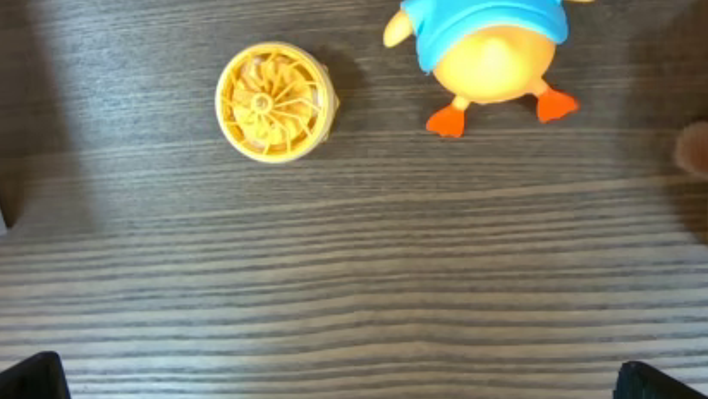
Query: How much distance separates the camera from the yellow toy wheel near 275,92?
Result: Around 9.3 in.
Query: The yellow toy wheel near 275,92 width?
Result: Best guess: 2.0 in.
